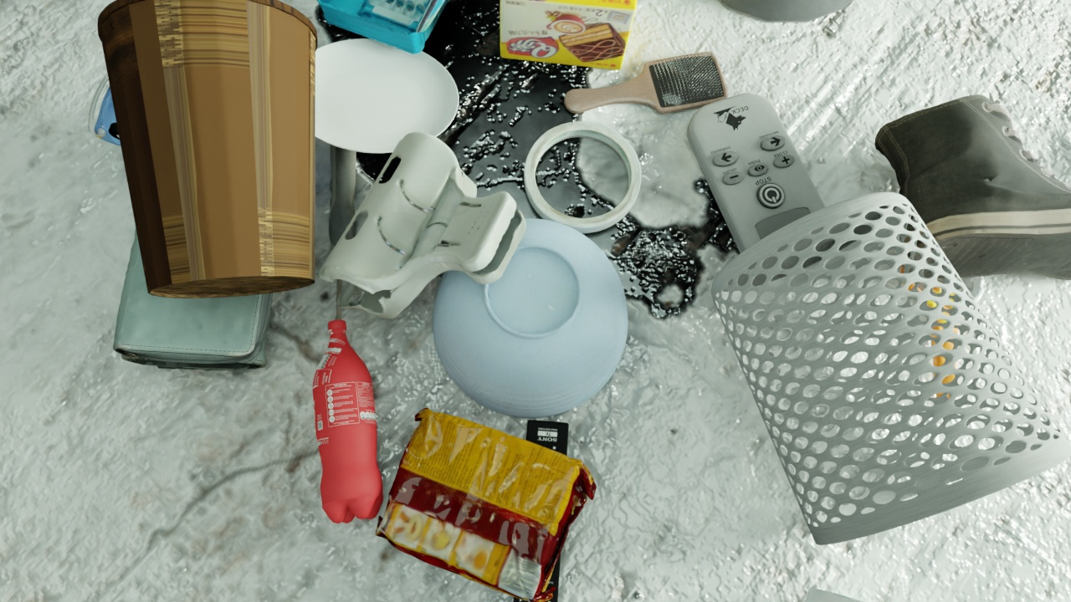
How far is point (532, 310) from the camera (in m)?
0.51
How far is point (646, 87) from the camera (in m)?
0.63
